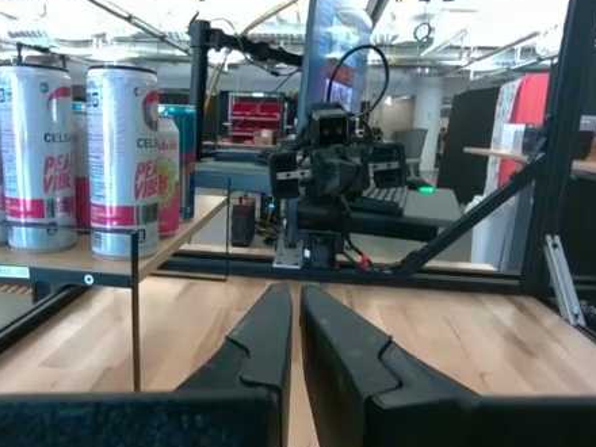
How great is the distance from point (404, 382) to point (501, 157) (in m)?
3.347

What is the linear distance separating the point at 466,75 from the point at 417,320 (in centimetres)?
433.7

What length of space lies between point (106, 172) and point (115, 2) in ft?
15.371

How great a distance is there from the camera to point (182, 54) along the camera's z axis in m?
4.421

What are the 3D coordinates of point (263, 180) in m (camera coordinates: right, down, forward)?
(-0.094, -0.112, 1.157)

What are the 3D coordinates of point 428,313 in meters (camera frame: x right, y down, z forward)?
(0.192, 0.134, 0.668)

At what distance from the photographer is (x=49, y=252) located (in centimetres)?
35.5

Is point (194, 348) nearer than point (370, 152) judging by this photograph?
Yes

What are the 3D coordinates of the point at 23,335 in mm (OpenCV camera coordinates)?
(-330, 134, 495)

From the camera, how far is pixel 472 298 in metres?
0.739

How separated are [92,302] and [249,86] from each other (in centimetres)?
455.1

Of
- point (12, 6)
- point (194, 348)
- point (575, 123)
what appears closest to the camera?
point (194, 348)

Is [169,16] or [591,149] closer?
[591,149]

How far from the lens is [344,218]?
29.67 inches

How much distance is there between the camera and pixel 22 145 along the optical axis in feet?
1.101

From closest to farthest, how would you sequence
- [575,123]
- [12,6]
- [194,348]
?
[194,348] < [575,123] < [12,6]

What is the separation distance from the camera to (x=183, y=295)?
0.663 meters

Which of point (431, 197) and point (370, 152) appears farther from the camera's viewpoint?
point (431, 197)

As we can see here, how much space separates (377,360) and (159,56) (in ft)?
15.993

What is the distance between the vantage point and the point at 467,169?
13.414 ft

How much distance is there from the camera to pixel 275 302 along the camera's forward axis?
93 millimetres

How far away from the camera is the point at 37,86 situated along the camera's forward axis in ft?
1.078

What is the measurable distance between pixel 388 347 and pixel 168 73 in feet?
15.975
